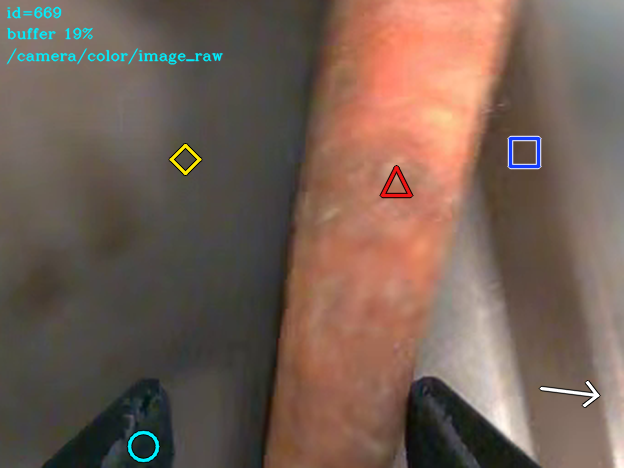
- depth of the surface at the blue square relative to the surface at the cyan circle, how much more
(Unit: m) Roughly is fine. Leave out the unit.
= 0.03
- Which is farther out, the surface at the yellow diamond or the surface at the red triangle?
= surface at the yellow diamond
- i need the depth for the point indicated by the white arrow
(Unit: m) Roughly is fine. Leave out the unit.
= 0.10
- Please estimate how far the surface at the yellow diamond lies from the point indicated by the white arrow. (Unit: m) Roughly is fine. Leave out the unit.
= 0.08
